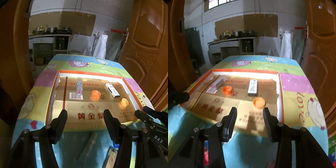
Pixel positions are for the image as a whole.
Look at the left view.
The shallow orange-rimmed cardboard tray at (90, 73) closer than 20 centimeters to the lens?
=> no
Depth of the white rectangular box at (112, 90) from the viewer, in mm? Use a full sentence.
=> From where the picture was taken, the white rectangular box at (112, 90) is about 280 millimeters away.
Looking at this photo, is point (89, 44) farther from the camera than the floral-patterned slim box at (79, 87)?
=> yes
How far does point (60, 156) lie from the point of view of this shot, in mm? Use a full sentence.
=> The estimated depth of point (60, 156) from the camera is 107 millimeters.
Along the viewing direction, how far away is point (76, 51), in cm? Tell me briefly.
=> The camera is separated from point (76, 51) by 190.5 centimeters.
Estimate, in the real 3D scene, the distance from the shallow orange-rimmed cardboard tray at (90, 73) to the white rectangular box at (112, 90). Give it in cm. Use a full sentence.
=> In the real scene, the shallow orange-rimmed cardboard tray at (90, 73) and the white rectangular box at (112, 90) are separated by 11.3 centimeters, point to point.
